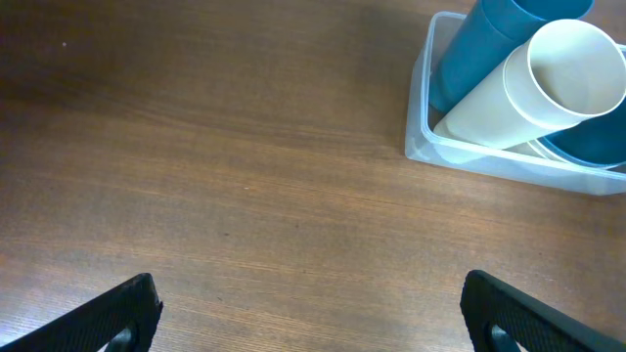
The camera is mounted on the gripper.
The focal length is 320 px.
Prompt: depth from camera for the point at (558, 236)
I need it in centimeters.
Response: 43.2 cm.

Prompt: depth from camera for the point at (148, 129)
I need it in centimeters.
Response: 44.3 cm.

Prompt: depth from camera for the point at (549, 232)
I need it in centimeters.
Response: 43.4 cm.

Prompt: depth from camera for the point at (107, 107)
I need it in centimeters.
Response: 44.9 cm.

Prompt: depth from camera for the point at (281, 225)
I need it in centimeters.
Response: 41.5 cm.

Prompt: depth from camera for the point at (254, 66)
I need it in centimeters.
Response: 48.2 cm.

